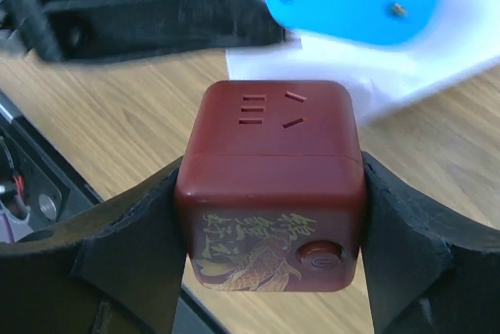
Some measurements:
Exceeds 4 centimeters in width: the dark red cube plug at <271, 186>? Yes
